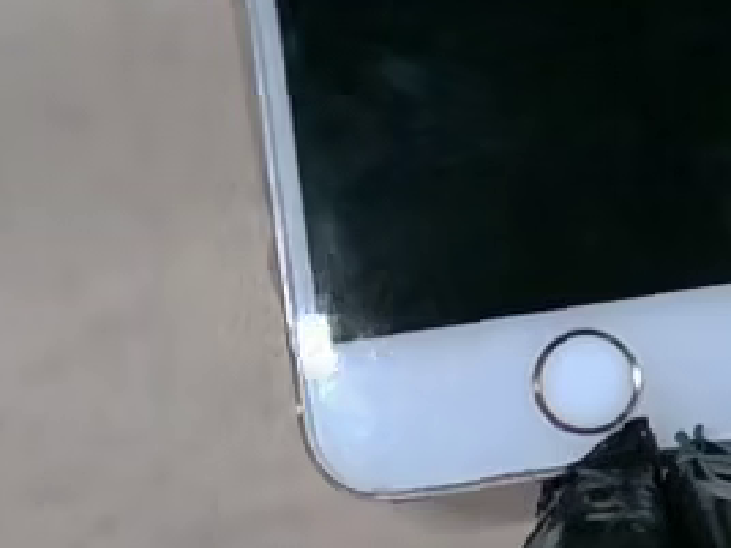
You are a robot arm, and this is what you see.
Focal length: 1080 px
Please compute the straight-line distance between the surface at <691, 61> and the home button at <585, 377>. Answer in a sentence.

In the real scene, the surface at <691, 61> and the home button at <585, 377> are separated by 0.038 m, point to point.

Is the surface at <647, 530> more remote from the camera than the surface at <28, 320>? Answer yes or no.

no

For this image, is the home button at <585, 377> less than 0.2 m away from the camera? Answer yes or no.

yes

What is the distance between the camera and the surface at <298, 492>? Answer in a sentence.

In camera coordinates, the surface at <298, 492> has a depth of 0.122 m.

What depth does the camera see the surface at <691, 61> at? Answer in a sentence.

The camera sees the surface at <691, 61> at a depth of 0.119 m.

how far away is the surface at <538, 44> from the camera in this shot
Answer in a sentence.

The range from the camera to the surface at <538, 44> is 0.121 m.

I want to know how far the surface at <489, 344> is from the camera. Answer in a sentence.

The depth at the surface at <489, 344> is 0.116 m.

